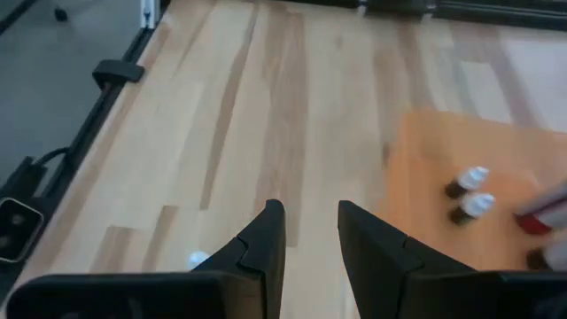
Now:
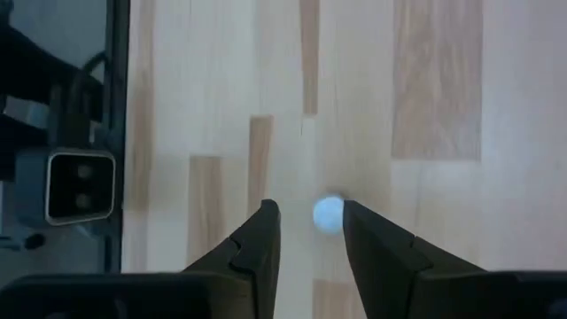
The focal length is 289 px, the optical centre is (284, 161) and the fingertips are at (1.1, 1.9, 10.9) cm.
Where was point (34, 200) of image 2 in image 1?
out of view
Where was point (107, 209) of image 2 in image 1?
[15, 257]
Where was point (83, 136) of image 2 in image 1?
[27, 195]
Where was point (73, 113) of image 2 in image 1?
[29, 177]
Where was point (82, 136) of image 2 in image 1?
[27, 194]
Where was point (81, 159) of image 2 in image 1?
[19, 210]
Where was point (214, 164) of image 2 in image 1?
[126, 233]
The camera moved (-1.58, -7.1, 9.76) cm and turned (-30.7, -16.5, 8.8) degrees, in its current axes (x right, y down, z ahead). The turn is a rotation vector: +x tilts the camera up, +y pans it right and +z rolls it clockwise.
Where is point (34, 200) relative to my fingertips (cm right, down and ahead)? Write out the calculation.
In image 1: out of view, so can't triangulate
Depth by eye ≈ 15.5 cm
Right of the camera ≈ -13.6 cm
Down from the camera ≈ 2.1 cm
From the fingertips = (right, down, depth) - fingertips = (-13.6, 2.1, 15.5) - (1.1, 1.9, 10.9) = (-14.7, 0.2, 4.6) cm
Would closing now pinch that exact spot? no
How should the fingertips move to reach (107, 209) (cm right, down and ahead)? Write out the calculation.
In image 1: (15, 257)
Lens distortion: small
With the camera's turn undone = (15, 257) rotated by (30.7, 16.5, -8.8) degrees = (152, 121)
Shift in y = 121 - 209 = -88 px
Pixels from centre = 121 - 161 = -40 px
Depth = (focal length · move down - pixels from centre · move ahead) / shift = (289 · (-7.1) - (-40) · 9.76) / (-88) = (-2051.9 - (-390.4)) / (-88) = -1661.5 / (-88) = 18.9 cm
Right of the camera = (x - centre x) · depth / focal length = (107 - 284) · 18.9 / 289 = -11.6 cm
Down from the camera = (y - centre y) · depth / focal length = (209 - 161) · 18.9 / 289 = 3.1 cm
From the fingertips = (right, down, depth) - fingertips = (-11.6, 3.1, 18.9) - (1.1, 1.9, 10.9) = (-12.7, 1.2, 8.0) cm
Would closing now pinch that exact spot? no
